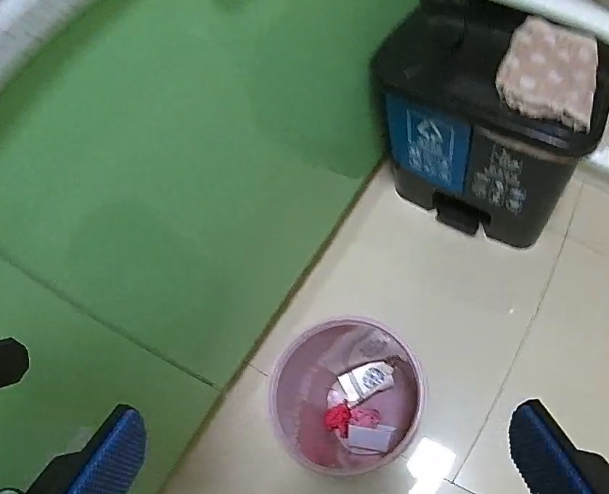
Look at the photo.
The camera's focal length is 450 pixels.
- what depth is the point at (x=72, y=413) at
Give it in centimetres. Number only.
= 46.8
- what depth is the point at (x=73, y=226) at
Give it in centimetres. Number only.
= 38.4
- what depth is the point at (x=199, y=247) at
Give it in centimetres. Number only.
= 57.8
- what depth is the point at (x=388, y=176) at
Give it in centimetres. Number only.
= 105.5
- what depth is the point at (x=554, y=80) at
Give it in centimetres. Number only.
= 59.7
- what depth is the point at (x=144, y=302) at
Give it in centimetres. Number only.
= 52.3
